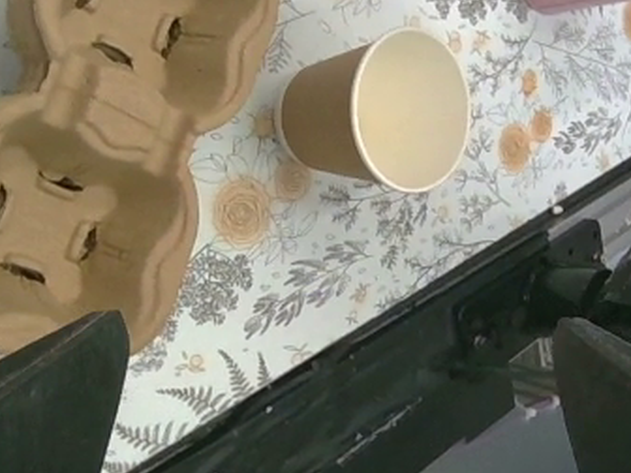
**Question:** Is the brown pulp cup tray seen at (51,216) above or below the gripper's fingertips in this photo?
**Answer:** The brown pulp cup tray seen at (51,216) appears above the gripper's fingertips in the photo.

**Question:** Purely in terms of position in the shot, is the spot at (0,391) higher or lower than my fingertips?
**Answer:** In the shot, the spot at (0,391) appears lower than the fingertips.

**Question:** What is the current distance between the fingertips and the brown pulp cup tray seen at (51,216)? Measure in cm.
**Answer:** 22.8cm in a straight line.

